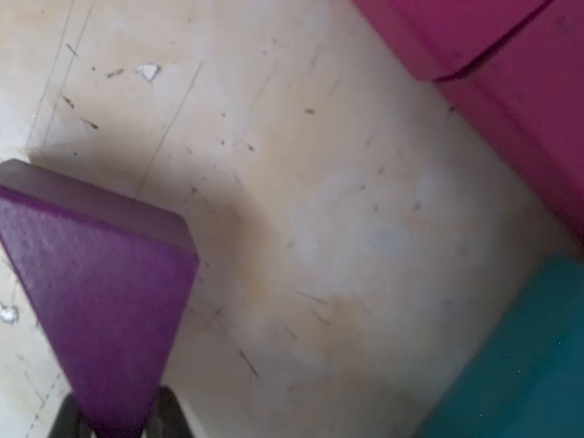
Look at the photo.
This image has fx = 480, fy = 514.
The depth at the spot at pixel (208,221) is 11.2 cm.
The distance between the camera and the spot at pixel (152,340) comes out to 8.4 cm.
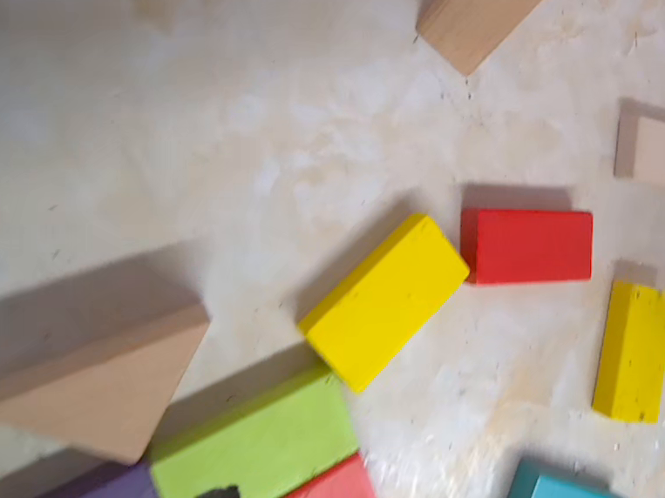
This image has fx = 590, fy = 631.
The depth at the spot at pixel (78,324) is 20.8 cm.
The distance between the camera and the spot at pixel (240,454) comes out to 20.9 cm.
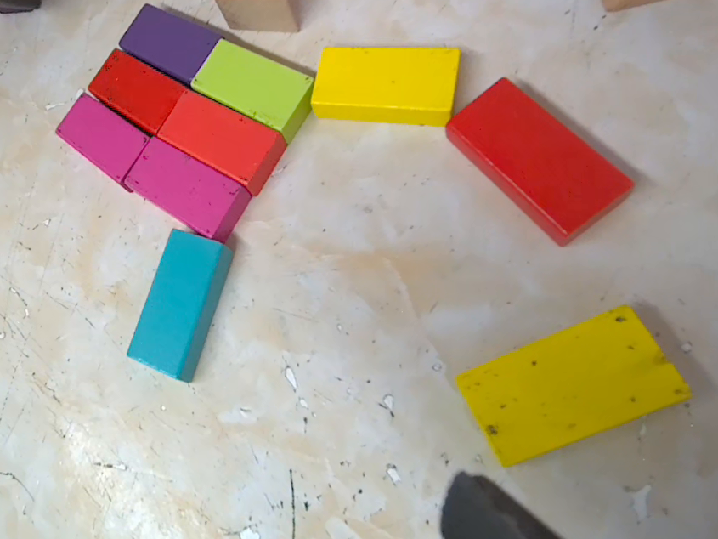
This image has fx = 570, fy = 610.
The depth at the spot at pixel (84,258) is 28.6 cm.
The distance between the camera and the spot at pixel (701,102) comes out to 26.9 cm.
